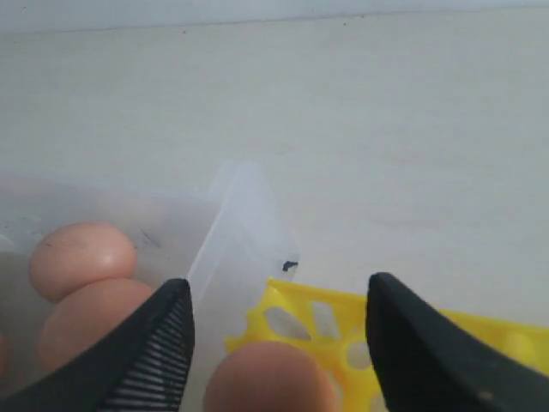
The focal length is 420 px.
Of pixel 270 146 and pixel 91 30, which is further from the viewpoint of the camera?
pixel 91 30

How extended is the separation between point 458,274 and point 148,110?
0.27 meters

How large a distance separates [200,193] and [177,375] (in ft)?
0.69

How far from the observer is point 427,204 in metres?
0.23

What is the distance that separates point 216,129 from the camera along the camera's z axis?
31.8cm

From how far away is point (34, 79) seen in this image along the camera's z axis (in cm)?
45.4

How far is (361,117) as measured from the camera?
0.28m

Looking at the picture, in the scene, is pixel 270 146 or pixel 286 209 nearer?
pixel 286 209

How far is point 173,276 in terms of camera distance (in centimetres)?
24.2

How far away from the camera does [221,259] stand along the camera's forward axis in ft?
0.58

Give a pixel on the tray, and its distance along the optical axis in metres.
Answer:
[296,314], 0.190 metres

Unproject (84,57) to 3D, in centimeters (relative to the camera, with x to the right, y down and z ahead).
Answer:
(-20.2, -14.1, 45.6)

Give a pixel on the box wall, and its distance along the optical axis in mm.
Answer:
(236, 223), 192 mm

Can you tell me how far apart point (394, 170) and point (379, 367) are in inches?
7.42

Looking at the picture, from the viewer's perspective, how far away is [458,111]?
0.26 metres

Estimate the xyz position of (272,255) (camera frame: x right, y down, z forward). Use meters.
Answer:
(-0.001, 0.036, 0.232)

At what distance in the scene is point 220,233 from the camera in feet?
0.58

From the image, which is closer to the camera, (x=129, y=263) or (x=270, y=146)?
(x=129, y=263)

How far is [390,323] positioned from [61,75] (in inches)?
17.84
